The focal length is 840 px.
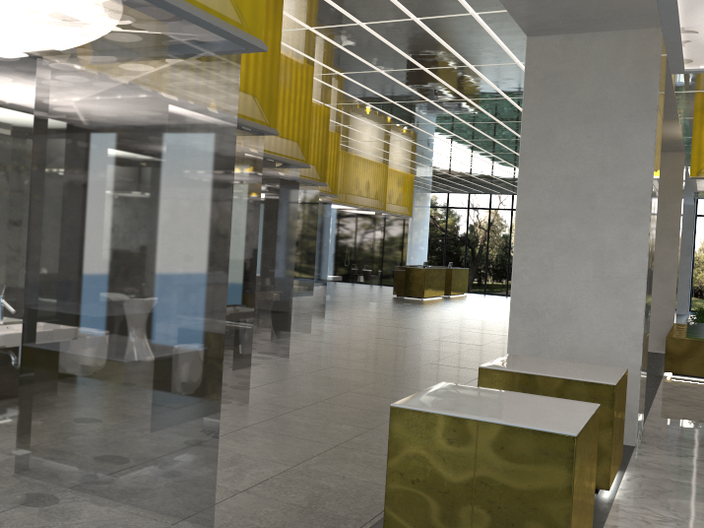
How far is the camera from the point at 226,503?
741 cm

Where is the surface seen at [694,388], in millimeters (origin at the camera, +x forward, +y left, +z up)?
(18224, -6375, -2382)

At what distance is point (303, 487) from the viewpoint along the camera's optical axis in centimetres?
823

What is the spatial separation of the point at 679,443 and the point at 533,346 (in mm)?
2190

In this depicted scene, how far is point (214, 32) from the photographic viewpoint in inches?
241

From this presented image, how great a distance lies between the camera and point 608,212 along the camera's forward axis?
1205 centimetres

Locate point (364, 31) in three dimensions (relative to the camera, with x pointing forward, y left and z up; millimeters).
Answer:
(14215, -195, 3846)

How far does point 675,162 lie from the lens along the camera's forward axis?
24856 mm

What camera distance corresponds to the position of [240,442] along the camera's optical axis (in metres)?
9.69

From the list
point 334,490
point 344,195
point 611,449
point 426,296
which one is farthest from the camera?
point 426,296

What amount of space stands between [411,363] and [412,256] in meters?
32.5

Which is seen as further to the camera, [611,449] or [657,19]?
[657,19]

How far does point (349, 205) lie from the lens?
32829mm

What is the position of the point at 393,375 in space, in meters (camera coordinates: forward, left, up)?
(16.14, -0.69, -2.06)

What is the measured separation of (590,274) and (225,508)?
6.68 metres

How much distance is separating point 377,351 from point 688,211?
30.8 meters

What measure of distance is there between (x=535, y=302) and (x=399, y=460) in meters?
6.14

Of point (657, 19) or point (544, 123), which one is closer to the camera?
point (657, 19)

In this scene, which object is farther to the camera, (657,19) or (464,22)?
(464,22)

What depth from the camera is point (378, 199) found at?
36.1m

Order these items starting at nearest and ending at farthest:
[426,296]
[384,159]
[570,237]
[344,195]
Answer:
[570,237] < [344,195] < [384,159] < [426,296]

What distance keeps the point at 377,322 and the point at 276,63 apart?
16.2 metres

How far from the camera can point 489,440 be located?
6432mm
